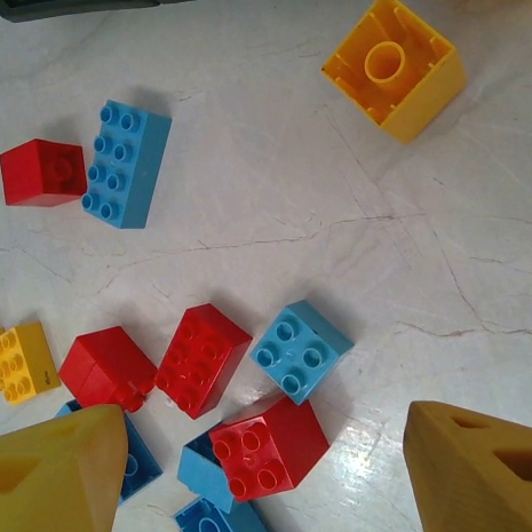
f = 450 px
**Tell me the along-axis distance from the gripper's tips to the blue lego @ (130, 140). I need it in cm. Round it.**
~17cm

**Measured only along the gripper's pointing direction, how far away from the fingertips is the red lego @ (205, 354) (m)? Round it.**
~0.11m

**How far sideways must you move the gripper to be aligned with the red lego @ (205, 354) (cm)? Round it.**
3cm left

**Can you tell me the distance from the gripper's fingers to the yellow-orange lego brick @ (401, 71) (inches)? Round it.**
~5in

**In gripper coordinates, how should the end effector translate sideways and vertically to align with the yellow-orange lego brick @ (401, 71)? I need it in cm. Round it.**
4cm right, 6cm up

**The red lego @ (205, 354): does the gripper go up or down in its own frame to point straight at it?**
down

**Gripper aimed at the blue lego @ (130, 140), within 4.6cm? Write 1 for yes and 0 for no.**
0

